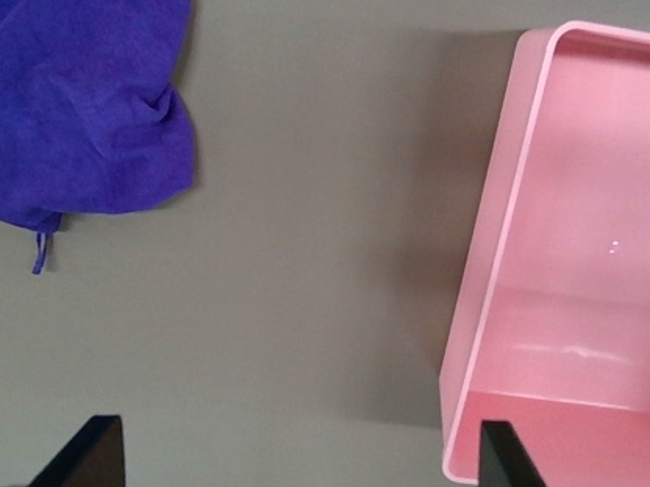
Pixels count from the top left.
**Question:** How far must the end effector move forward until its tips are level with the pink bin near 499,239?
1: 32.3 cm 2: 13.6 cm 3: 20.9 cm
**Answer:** 3

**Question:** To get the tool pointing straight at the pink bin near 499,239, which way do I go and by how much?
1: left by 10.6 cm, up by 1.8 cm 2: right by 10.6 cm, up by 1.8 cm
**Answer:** 2

